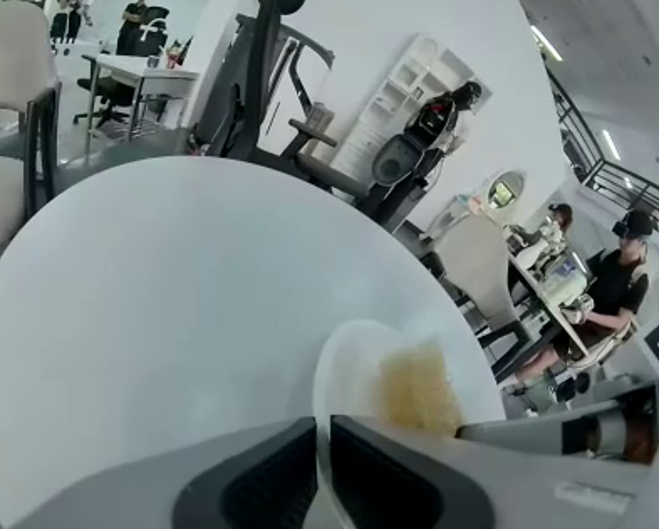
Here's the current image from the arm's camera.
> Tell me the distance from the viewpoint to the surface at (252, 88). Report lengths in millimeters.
584 millimeters
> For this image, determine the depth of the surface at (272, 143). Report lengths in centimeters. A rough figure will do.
169 centimeters
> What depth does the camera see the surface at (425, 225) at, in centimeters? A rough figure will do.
307 centimeters
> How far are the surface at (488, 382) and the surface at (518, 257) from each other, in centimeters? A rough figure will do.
130 centimeters
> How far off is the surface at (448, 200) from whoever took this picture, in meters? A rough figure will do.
2.88 meters
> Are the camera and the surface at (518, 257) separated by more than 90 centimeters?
Yes
